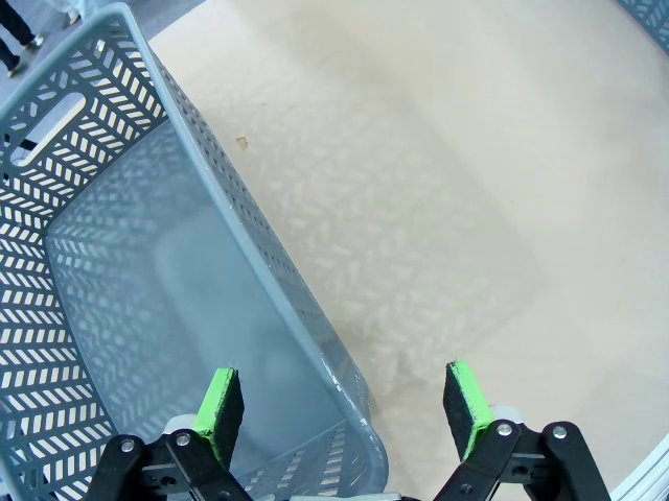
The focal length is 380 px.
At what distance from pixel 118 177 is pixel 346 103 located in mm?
204

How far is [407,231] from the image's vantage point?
0.25 m

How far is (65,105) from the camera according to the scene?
0.22m

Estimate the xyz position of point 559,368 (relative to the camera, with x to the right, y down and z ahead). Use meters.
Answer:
(0.158, 0.080, 0.221)

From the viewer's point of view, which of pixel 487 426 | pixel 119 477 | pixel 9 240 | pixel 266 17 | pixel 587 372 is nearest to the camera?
pixel 119 477

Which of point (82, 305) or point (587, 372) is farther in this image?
point (82, 305)

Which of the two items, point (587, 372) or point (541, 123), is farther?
point (541, 123)

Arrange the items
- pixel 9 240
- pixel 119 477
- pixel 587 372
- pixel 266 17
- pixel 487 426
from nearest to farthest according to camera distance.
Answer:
pixel 119 477 → pixel 487 426 → pixel 587 372 → pixel 9 240 → pixel 266 17

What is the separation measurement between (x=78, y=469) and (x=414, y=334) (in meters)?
0.26

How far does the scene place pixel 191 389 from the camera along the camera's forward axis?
0.822 feet

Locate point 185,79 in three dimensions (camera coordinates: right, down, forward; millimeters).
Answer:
(-133, -158, 303)

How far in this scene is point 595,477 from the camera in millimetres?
64

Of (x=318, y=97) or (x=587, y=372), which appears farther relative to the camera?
(x=318, y=97)

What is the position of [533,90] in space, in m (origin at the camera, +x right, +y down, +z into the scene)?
(0.163, -0.132, 0.256)

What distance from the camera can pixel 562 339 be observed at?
0.735ft

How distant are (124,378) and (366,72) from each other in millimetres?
311

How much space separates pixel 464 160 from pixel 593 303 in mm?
141

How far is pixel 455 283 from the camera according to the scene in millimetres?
242

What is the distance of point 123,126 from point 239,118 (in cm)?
10.0

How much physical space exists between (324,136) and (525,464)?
24.6 cm

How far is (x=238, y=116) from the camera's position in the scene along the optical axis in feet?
0.94

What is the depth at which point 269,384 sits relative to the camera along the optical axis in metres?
0.24

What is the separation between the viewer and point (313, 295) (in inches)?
9.99
